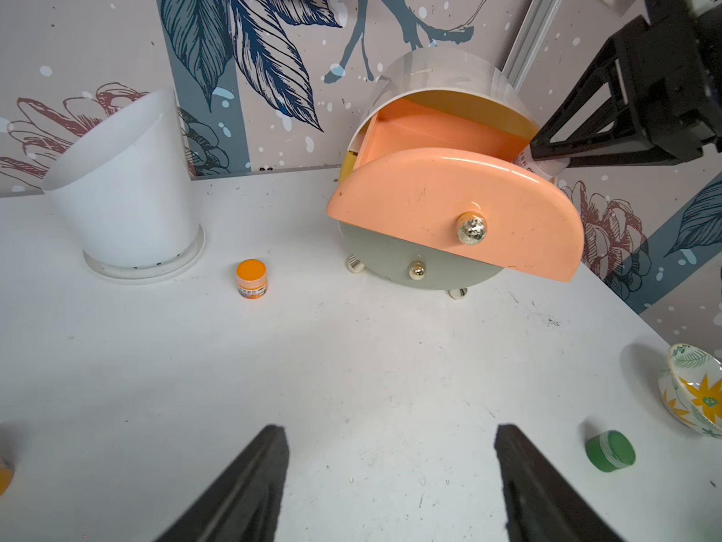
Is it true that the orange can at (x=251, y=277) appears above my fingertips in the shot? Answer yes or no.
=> Yes.
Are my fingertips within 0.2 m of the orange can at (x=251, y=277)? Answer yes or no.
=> no
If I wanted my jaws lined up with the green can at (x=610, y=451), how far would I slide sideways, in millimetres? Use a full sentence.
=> Centering the tool tip on the green can at (x=610, y=451) calls for a sideways translation of 235 mm right.
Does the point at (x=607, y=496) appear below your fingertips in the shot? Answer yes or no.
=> Yes.
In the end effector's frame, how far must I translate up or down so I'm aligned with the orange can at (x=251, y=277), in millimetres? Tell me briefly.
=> Go 83 mm down.
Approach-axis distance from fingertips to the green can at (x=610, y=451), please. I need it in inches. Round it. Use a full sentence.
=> The fingertips would come level with the green can at (x=610, y=451) after a forward move of 6 in.
